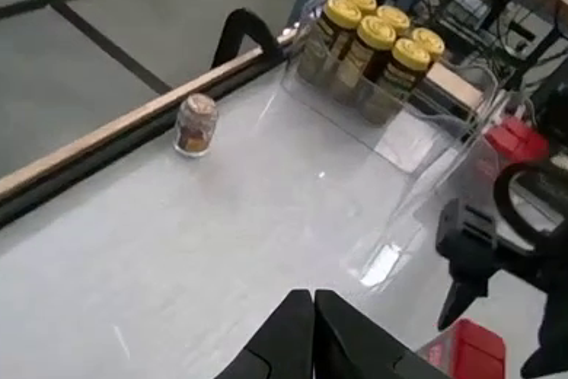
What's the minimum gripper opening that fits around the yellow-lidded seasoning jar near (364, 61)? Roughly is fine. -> 51 millimeters.
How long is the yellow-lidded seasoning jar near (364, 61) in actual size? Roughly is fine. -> 111 millimeters.
